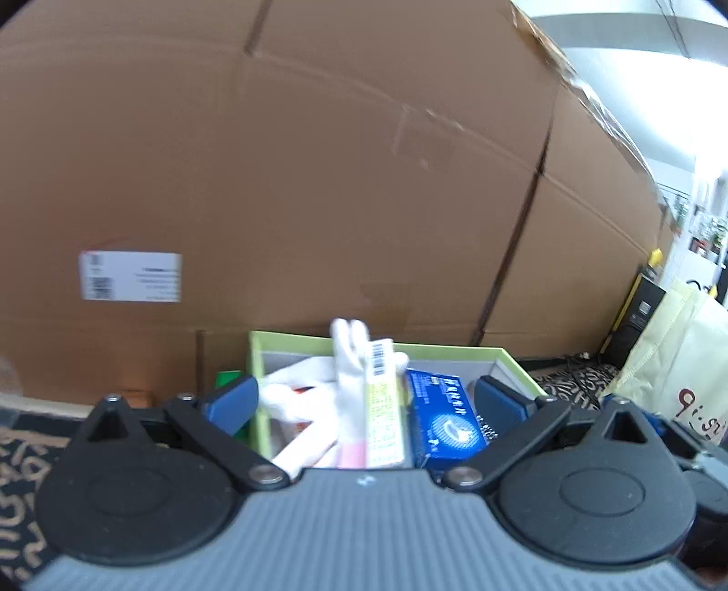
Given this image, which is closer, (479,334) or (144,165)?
(144,165)

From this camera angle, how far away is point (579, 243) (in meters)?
0.462

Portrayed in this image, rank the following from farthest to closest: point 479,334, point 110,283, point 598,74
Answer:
point 598,74 > point 479,334 > point 110,283

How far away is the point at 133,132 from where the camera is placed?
0.175 m

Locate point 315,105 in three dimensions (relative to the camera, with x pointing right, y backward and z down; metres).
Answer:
(-0.039, -0.226, -0.145)

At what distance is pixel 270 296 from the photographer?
11.12 inches

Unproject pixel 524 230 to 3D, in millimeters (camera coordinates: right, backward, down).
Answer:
(200, -390, -84)

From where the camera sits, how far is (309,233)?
10.79 inches

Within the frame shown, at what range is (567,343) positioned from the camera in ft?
1.931

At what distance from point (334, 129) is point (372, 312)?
0.179 metres

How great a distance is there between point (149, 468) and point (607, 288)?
0.766 meters

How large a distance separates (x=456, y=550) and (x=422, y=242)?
1.002 ft

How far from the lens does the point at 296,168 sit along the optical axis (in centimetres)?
24.4

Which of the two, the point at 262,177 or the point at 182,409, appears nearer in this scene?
the point at 182,409

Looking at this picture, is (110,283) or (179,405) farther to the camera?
(110,283)

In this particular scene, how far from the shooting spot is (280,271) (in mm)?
277

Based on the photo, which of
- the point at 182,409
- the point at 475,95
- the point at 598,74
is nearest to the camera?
the point at 182,409

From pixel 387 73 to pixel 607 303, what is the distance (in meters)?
0.666

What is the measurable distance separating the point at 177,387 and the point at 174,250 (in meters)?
0.134

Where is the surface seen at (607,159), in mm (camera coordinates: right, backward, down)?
(396, -419, -226)

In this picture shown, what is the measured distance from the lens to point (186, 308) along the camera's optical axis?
0.823ft

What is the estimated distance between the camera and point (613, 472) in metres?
0.048

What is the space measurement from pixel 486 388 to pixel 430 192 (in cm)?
23.0
